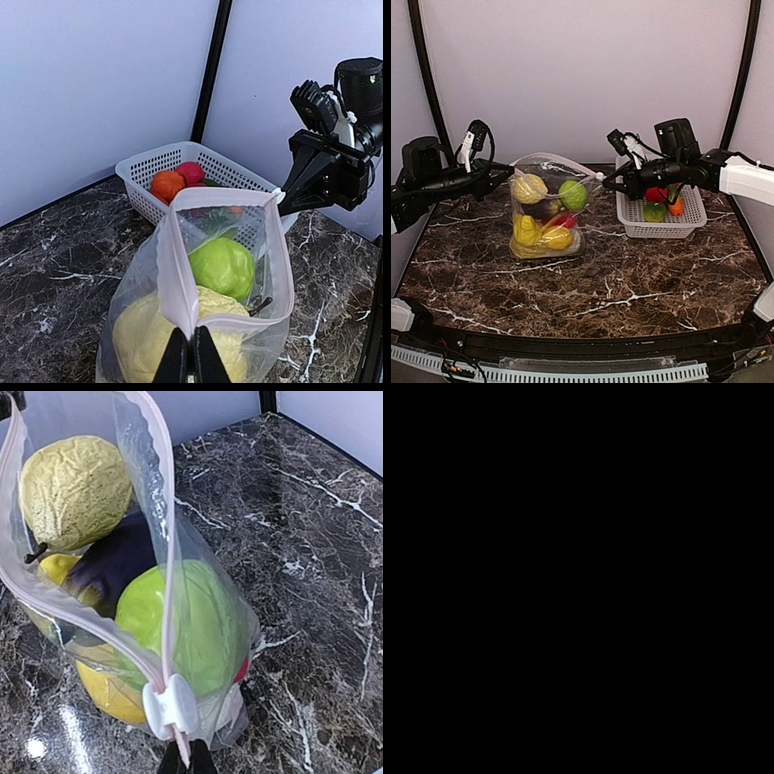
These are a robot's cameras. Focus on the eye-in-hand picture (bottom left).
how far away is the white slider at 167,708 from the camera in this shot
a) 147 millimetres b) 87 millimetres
b
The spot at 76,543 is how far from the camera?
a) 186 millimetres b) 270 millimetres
a
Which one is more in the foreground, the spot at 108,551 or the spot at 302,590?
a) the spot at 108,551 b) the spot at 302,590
a
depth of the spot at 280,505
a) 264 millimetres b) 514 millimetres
b
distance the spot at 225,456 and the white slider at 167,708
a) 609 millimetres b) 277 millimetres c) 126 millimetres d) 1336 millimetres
a
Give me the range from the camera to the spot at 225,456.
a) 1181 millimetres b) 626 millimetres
b
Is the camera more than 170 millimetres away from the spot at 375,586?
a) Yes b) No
a
